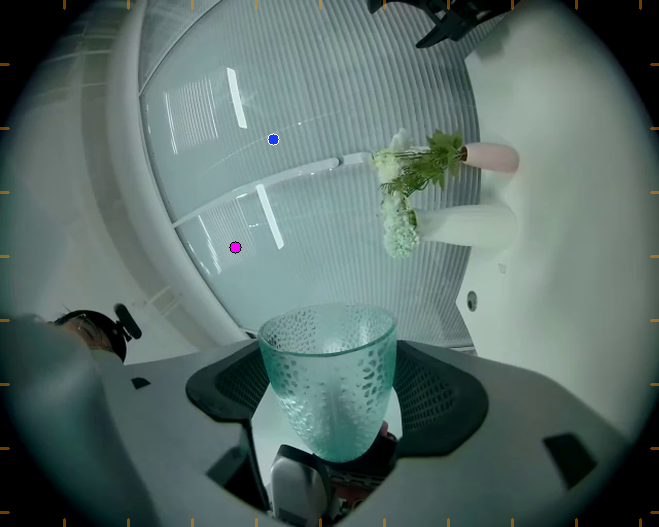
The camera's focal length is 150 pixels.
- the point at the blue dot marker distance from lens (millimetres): 460
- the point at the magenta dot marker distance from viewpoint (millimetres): 812
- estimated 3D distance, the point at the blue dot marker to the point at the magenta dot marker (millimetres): 612
